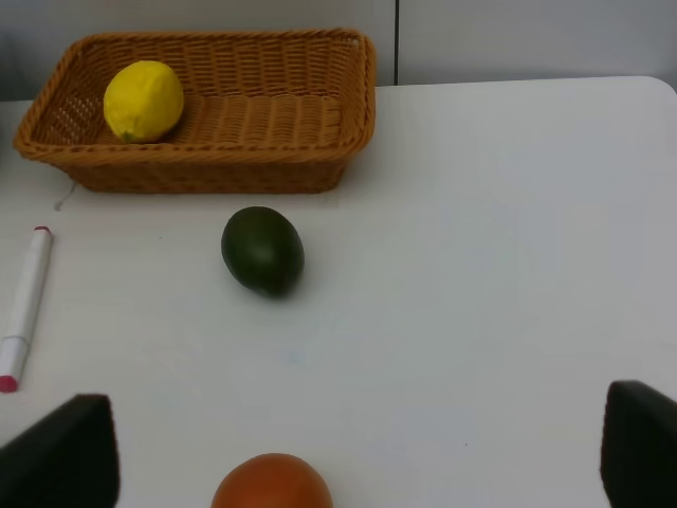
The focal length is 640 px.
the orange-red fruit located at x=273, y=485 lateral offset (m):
0.04 left
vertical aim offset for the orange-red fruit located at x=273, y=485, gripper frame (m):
0.16 down
